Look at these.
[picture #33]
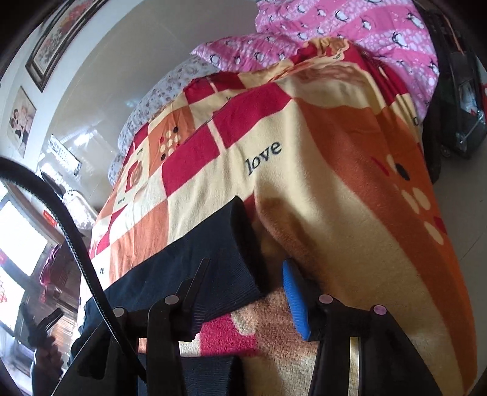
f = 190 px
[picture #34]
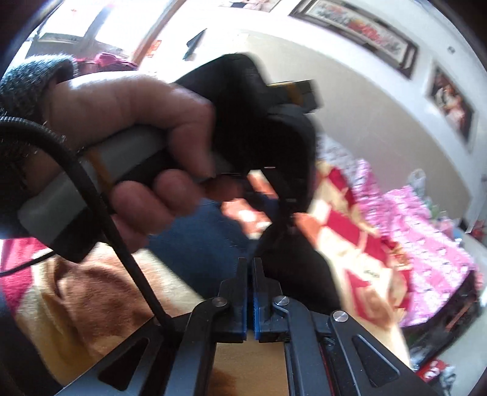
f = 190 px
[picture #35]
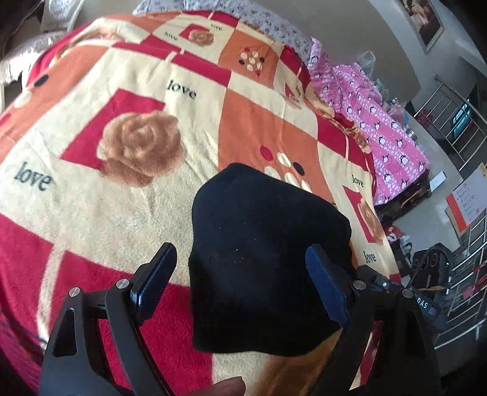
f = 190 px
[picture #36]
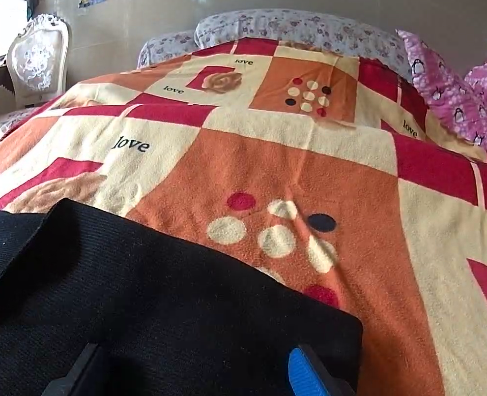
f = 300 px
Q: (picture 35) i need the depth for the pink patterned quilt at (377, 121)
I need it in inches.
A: 33.0
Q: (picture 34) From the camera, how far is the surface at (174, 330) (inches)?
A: 2.5
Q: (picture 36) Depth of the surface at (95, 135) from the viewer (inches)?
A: 15.2
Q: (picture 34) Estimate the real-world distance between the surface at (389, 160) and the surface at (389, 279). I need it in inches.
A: 52.7
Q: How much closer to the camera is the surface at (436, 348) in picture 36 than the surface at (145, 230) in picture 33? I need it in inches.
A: 6.6
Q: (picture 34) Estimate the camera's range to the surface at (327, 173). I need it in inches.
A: 38.2
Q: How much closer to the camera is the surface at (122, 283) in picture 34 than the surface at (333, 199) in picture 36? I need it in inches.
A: 7.2
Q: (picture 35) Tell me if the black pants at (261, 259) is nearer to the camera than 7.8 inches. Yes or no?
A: Yes.
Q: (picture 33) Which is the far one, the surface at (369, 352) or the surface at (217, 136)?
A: surface at (217, 136)
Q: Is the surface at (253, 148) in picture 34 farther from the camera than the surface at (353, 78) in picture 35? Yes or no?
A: No.
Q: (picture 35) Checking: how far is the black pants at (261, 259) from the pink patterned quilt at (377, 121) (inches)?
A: 47.1
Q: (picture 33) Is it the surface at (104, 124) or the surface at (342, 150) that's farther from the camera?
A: surface at (104, 124)
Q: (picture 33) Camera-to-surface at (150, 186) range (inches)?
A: 13.1
